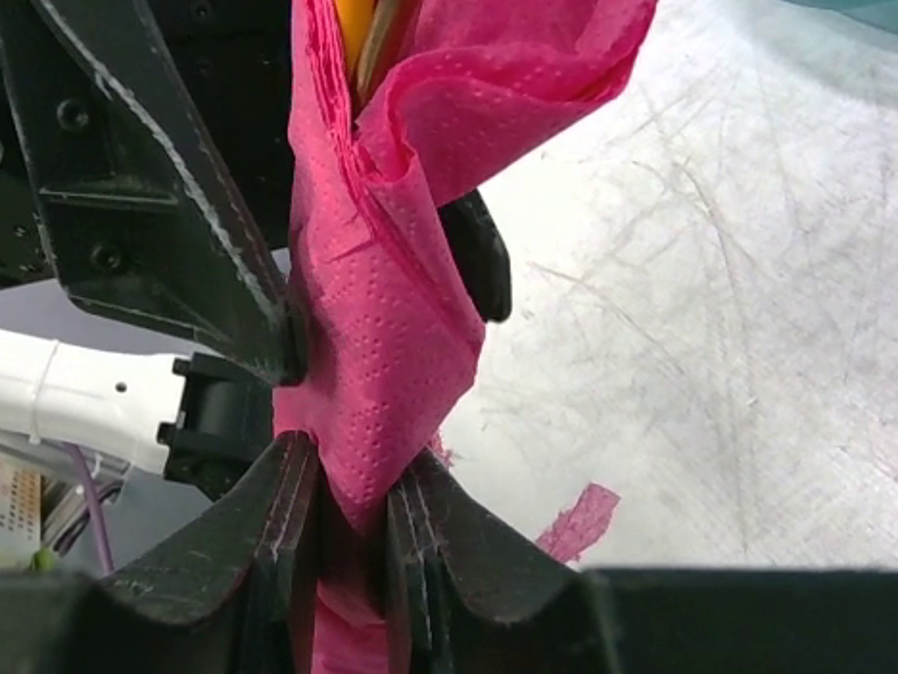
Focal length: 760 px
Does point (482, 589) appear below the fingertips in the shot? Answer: Yes.
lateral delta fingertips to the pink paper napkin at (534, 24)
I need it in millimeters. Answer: Around 26 mm to the right.
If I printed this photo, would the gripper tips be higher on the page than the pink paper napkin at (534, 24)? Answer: No.
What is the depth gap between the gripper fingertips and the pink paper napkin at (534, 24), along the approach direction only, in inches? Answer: Still 0.4 in.
